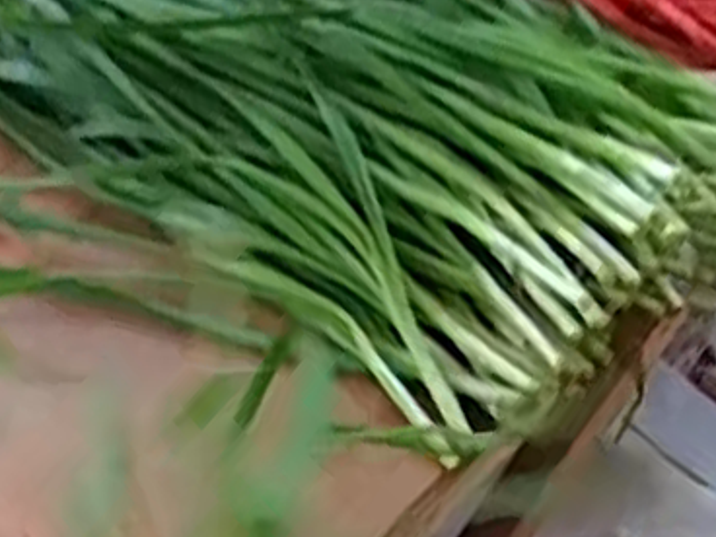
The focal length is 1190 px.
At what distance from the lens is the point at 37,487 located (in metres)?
0.429

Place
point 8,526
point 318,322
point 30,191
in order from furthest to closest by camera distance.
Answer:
point 30,191 > point 318,322 > point 8,526

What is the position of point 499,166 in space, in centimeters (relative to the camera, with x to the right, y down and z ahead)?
(5.5, -3.9, 46.0)

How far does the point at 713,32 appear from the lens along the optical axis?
1.836 feet

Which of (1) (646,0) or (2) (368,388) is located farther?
(1) (646,0)

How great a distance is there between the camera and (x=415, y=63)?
495 millimetres

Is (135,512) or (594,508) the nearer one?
(135,512)

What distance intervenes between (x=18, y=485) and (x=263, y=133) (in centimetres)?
17.4

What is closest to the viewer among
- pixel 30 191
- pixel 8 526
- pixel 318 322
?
pixel 8 526

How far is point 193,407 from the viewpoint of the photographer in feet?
1.425

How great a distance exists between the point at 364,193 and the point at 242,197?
6.1 cm

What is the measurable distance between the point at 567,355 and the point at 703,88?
13.6cm

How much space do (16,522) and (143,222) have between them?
148 mm

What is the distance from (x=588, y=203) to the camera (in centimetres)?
43.0

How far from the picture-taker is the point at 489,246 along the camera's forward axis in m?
0.443

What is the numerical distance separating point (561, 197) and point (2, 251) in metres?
0.245

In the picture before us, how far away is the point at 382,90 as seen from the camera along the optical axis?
0.490 meters

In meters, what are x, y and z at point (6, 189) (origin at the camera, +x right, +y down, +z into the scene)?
(-0.157, -0.035, 0.538)

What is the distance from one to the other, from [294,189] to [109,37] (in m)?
0.134

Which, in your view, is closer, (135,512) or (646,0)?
(135,512)

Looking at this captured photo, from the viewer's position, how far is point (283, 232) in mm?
487

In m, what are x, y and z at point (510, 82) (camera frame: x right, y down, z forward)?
(0.061, -0.074, 0.477)

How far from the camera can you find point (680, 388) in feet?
2.644
